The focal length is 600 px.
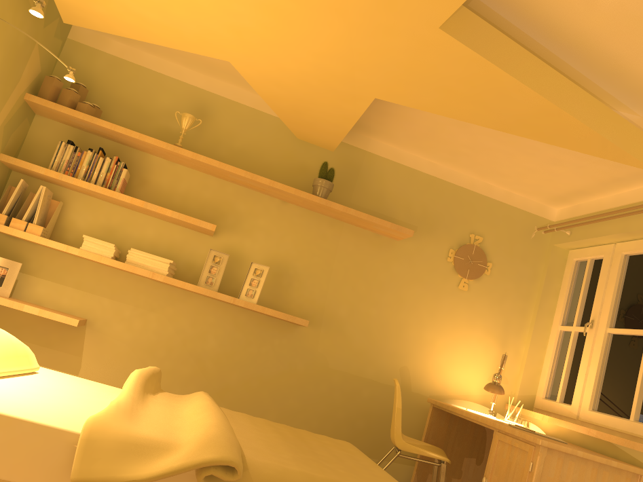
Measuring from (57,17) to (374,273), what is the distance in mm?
2656

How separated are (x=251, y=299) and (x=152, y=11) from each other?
182 centimetres

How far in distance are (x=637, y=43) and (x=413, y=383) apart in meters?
2.68

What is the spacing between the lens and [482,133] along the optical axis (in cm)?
378

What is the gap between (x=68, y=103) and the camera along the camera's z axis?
148 inches

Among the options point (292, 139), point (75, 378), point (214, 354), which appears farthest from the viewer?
point (292, 139)

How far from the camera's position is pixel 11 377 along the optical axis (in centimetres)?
232

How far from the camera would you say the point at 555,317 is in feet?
14.8

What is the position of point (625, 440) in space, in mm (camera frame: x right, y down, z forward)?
(1644, 1081, 3231)

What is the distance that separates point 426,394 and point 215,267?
177cm

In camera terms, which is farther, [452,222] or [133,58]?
[452,222]

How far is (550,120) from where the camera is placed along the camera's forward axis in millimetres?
2826

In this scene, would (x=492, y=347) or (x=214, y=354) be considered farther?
(x=492, y=347)

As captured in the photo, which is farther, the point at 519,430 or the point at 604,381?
the point at 604,381

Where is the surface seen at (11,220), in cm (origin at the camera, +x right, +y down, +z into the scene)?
(-191, -13, 374)

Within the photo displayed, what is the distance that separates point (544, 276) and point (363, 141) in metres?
1.74

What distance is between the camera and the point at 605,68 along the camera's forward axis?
8.91 ft

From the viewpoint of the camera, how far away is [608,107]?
2.85 metres

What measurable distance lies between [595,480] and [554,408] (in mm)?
1250

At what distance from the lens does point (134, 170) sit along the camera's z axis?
4057mm

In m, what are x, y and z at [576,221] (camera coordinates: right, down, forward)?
(1.75, -0.13, 4.12)

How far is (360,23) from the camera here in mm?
2511

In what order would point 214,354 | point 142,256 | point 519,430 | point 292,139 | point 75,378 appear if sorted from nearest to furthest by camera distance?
point 75,378
point 519,430
point 142,256
point 214,354
point 292,139
